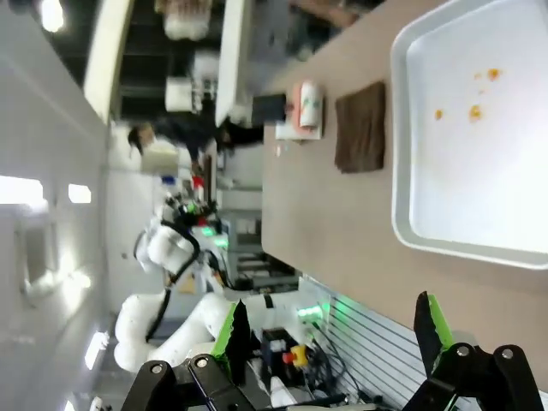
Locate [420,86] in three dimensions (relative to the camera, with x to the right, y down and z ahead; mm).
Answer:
(239, -203, 426)

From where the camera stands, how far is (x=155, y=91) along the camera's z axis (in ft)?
19.173

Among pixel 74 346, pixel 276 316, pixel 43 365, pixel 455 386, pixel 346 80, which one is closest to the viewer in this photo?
pixel 455 386

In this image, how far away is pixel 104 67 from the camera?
5.233 meters

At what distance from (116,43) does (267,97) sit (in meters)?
6.411

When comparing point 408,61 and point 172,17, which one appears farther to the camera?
point 172,17

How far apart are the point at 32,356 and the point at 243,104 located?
9.174ft

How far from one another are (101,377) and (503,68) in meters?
5.033

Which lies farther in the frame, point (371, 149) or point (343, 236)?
point (343, 236)

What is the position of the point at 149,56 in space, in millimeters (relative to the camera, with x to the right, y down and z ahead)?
(-2542, -3355, 5714)

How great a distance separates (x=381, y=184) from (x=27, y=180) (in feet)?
9.980

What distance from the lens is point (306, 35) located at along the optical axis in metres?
1.914

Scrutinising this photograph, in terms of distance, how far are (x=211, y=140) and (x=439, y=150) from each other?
2203mm

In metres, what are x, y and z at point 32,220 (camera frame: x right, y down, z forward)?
(-2.291, 0.050, 2.423)

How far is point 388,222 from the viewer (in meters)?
0.513

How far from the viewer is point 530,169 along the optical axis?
0.261 m

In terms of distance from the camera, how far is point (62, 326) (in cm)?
286.8

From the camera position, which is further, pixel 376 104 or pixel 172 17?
pixel 172 17

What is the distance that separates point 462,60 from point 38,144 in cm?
338.9

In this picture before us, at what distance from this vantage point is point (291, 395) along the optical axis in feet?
3.386

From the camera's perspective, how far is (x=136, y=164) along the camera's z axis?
5.611m

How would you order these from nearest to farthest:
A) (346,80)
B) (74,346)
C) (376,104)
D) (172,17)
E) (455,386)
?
(455,386), (376,104), (346,80), (74,346), (172,17)

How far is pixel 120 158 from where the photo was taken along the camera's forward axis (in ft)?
17.997
